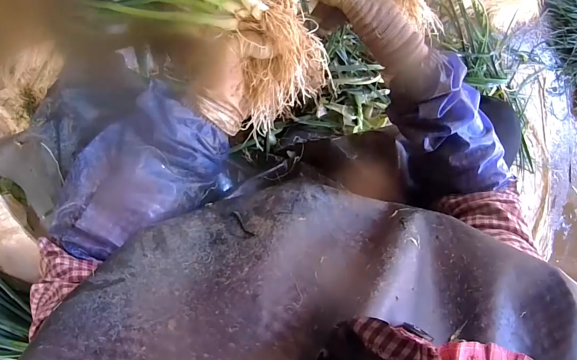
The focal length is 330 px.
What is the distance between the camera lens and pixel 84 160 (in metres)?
0.267

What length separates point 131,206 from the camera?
0.275 m

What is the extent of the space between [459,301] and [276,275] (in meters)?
0.127

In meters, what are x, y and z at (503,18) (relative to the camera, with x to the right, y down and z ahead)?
(0.718, -0.502, 0.805)

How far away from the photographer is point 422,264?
0.206 m

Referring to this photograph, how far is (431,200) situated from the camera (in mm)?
378

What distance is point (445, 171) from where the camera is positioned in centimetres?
33.8

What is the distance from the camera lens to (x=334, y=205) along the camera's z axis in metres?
0.290

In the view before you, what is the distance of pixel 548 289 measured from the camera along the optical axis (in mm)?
160

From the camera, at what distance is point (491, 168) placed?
32.1 centimetres

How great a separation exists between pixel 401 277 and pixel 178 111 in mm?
232

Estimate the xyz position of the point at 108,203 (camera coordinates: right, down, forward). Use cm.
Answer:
(-16.6, 2.6, 27.0)

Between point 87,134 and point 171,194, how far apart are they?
0.121 meters

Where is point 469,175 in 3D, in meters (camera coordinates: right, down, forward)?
(0.203, 0.000, 0.327)

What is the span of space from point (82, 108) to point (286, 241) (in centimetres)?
25.8

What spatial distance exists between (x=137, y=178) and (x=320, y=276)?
0.180 m

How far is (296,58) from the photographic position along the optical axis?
27.9 cm
